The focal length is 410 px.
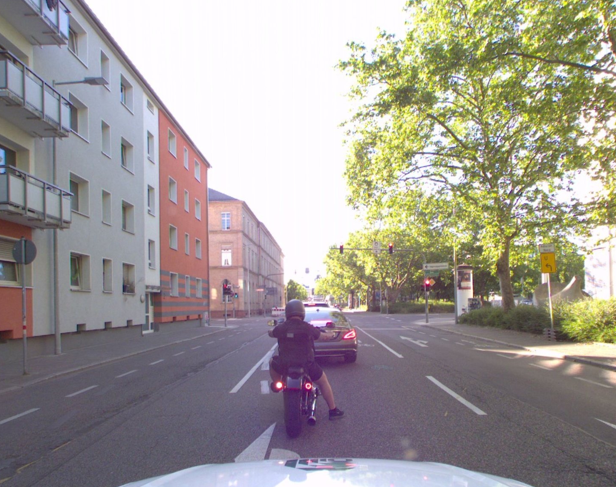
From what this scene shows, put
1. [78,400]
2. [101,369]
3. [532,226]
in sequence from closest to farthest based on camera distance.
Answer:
[78,400] < [101,369] < [532,226]

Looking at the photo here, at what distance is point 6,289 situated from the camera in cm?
1133

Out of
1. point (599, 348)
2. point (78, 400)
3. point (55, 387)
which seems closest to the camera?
point (78, 400)

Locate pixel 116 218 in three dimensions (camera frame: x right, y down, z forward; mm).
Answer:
(-8117, -954, 17937)

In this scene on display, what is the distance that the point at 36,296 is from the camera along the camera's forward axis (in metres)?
12.5

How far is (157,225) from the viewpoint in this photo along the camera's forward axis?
22.6m

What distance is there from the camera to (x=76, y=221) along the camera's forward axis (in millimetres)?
14960

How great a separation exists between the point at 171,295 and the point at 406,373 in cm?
1873

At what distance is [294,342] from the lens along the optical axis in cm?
485

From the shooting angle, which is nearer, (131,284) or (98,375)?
(98,375)

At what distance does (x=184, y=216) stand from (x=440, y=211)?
16.5 m

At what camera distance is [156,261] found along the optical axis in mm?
22121

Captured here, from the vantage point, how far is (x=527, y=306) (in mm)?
17802

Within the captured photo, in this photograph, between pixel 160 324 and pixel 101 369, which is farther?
pixel 160 324

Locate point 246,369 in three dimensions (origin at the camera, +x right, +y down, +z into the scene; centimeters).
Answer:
(-146, 297, 952)

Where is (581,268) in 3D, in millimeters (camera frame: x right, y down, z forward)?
(36413, 3481, 54670)

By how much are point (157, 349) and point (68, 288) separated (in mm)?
3647

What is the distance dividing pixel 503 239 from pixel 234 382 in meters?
15.3

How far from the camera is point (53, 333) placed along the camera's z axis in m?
13.1

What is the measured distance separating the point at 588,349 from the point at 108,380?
501 inches

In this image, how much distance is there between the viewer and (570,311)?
570 inches

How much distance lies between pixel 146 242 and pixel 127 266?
7.09 ft
